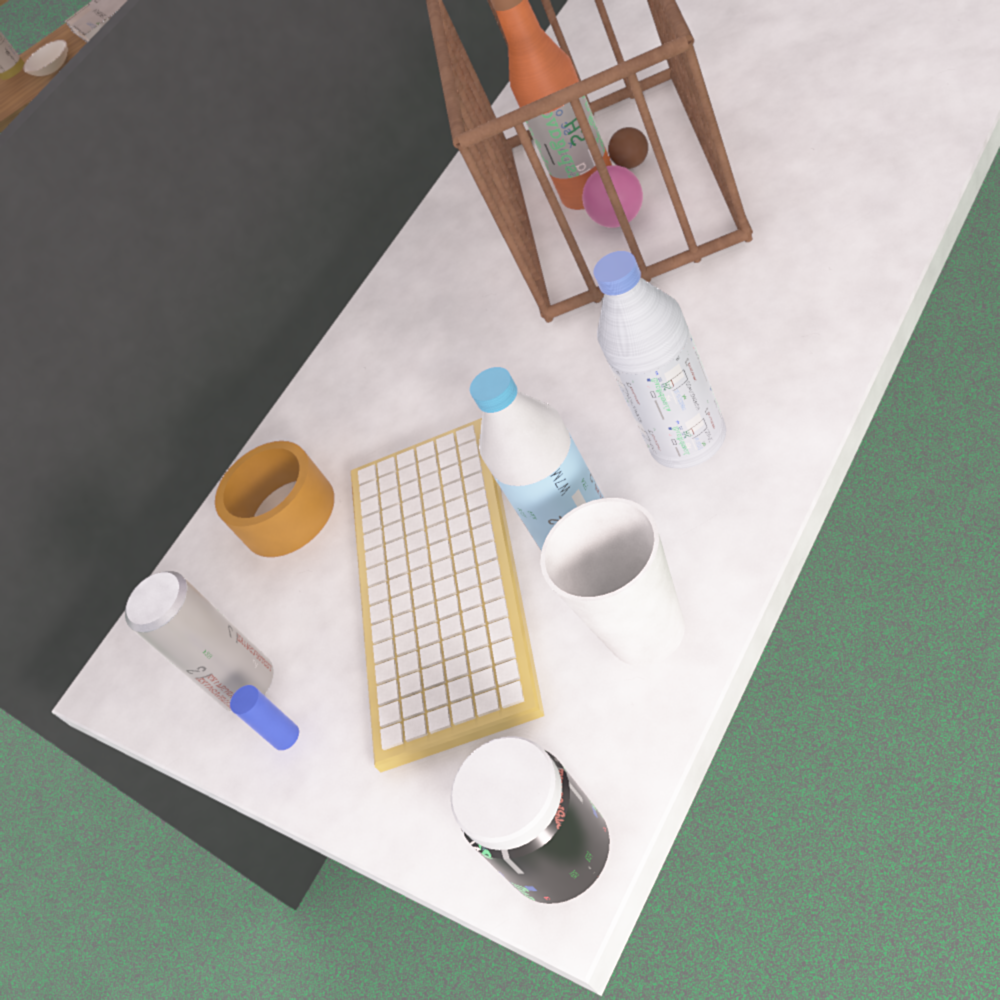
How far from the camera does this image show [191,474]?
1316 millimetres

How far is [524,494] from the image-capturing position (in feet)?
2.839

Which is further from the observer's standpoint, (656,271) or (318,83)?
(318,83)

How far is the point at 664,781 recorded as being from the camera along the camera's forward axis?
0.801m

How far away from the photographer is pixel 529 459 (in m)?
0.839

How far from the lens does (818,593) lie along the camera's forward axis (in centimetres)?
158.2

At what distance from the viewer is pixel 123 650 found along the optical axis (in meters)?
1.075

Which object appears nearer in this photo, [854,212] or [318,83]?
[854,212]

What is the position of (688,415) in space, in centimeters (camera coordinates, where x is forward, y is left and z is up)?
(91.0, -14.1, 6.3)

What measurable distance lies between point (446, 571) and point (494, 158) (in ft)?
1.389

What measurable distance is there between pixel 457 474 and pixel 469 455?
21 mm

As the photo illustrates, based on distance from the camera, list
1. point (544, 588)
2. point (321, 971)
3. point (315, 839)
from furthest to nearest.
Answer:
point (321, 971), point (544, 588), point (315, 839)

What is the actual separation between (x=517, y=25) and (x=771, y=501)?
48.4 cm

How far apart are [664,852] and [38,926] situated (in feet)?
4.203

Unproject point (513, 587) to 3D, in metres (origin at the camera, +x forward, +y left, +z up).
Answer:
(0.930, -0.010, -0.067)

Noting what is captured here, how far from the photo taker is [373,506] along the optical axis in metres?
1.037

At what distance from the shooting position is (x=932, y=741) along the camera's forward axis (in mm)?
1408
